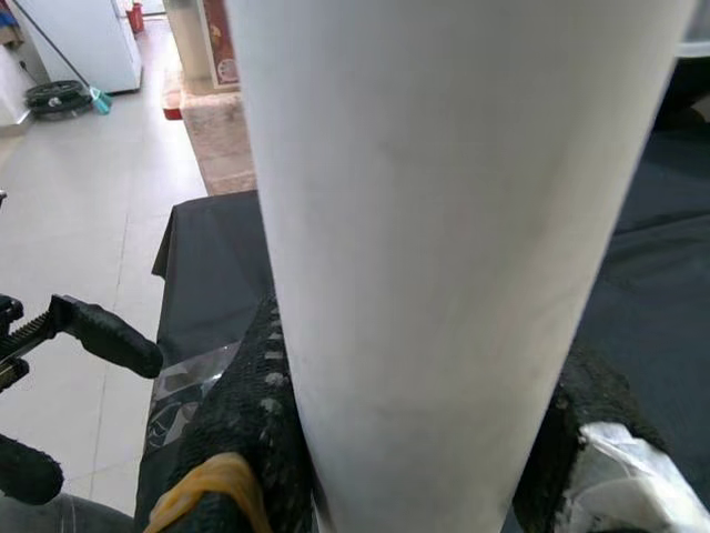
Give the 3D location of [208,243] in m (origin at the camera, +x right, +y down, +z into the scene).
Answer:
(-0.132, -0.016, 0.402)

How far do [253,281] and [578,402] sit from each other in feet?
1.047

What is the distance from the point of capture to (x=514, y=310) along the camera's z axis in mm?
53

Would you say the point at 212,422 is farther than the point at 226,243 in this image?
No

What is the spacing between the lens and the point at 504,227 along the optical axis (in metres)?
0.047

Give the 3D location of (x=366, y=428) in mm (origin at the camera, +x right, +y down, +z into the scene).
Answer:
(1, 20, 54)

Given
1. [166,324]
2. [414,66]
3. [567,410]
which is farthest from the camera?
[166,324]

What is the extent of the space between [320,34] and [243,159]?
30.81 inches

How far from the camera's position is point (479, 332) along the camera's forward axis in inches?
2.14

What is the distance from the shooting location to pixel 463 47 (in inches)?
1.46

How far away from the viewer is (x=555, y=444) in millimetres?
59

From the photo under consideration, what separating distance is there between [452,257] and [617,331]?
0.992 feet

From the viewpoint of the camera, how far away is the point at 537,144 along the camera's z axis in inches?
1.64

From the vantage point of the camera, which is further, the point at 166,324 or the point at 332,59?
the point at 166,324

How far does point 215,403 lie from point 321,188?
0.108 ft

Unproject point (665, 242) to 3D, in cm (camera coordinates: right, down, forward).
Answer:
(25.6, -1.6, 36.9)

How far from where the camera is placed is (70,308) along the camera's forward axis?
0.254 meters

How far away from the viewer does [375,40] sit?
1.51 inches

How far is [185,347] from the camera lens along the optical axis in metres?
0.308

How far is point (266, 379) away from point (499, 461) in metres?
0.032

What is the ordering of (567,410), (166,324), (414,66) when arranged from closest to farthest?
1. (414,66)
2. (567,410)
3. (166,324)

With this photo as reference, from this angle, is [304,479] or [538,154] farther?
[304,479]
